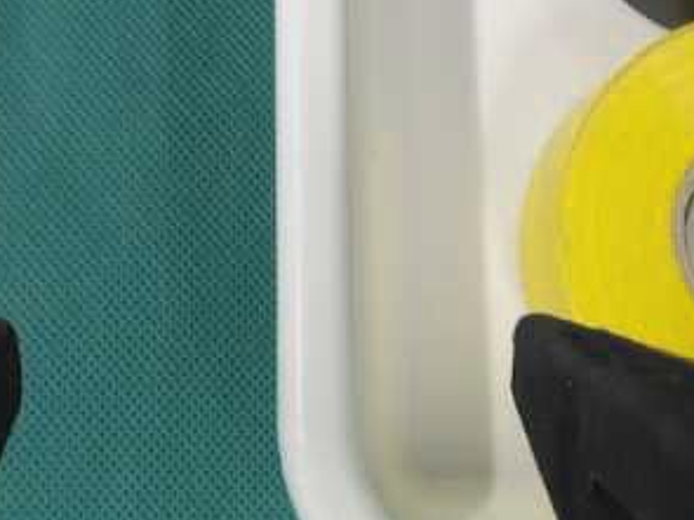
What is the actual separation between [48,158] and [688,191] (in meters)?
0.102

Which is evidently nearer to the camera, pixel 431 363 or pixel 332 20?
pixel 332 20

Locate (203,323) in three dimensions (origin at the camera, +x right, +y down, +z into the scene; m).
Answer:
(-0.023, 0.010, 0.243)

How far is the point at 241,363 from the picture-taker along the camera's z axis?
24.3 centimetres

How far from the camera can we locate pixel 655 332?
0.776ft

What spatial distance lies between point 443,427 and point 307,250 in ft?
0.179

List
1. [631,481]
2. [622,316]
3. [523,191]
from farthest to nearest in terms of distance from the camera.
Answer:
[523,191] → [622,316] → [631,481]

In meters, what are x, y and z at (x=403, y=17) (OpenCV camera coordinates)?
(0.009, -0.041, 0.259)

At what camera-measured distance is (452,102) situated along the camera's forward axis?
259 millimetres

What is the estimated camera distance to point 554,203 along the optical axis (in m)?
0.242

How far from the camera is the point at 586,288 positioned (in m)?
0.237

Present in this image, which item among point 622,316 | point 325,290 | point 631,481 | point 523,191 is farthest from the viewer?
point 523,191

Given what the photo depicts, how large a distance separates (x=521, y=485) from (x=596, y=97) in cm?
6.3

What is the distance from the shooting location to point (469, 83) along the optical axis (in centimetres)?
26.0

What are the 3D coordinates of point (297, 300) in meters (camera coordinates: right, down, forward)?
(-0.007, 0.005, 0.202)

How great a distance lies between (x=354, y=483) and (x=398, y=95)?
0.081m

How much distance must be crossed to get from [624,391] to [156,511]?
12.7 centimetres

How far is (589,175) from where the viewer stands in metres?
0.242

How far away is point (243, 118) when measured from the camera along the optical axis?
25.2 centimetres

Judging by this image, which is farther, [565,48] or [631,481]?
[565,48]

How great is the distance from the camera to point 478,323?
251mm

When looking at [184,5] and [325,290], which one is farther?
[184,5]
